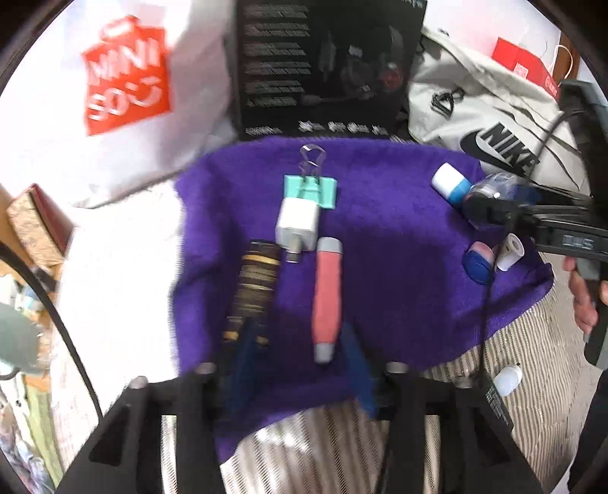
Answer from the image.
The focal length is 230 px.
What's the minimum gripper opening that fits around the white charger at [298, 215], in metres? 0.028
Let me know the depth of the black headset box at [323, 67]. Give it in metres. 0.187
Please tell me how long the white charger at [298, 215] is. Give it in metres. 0.047
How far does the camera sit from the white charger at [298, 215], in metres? 0.160
